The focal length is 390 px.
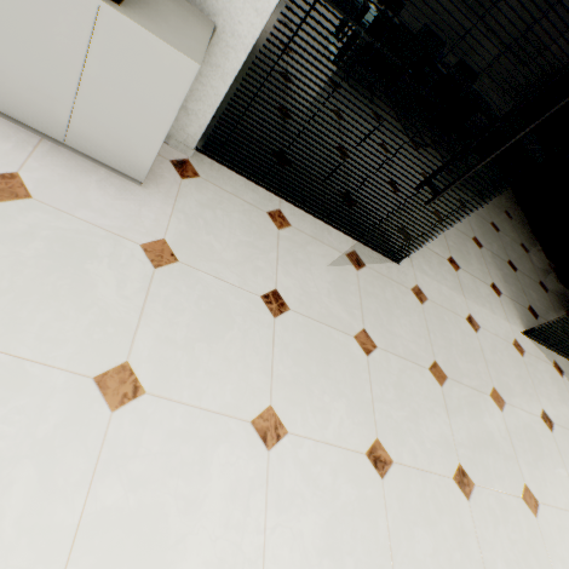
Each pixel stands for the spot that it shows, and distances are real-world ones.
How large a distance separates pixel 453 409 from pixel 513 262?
11.5ft

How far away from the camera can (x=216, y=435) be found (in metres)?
1.71

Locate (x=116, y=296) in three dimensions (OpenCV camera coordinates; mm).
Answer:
(-788, 55, 1756)

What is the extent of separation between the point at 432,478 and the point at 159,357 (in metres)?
1.82

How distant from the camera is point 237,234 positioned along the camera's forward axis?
2477mm

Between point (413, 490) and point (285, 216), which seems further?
point (285, 216)

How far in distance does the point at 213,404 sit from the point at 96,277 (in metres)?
0.80

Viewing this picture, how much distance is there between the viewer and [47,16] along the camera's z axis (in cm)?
150

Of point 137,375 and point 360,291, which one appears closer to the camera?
point 137,375

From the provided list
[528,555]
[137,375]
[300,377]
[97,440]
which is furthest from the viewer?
[528,555]

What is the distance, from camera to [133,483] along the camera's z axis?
4.66ft

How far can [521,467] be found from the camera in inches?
120

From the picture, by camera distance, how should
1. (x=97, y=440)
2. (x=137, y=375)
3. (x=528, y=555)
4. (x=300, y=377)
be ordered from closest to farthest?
(x=97, y=440)
(x=137, y=375)
(x=300, y=377)
(x=528, y=555)

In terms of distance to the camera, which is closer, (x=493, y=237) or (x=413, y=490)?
(x=413, y=490)

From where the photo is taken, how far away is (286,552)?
5.39ft

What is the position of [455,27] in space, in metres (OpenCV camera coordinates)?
(3.09, -4.68, 7.33)

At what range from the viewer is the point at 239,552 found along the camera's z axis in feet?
5.01

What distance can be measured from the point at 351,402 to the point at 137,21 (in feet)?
7.15

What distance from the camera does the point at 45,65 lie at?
5.41 feet

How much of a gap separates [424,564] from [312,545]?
2.39ft

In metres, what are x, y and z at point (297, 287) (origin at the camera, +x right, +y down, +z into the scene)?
(0.07, 0.02, 2.56)

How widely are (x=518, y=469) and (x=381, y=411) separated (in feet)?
4.63

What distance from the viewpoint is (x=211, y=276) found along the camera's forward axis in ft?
7.09
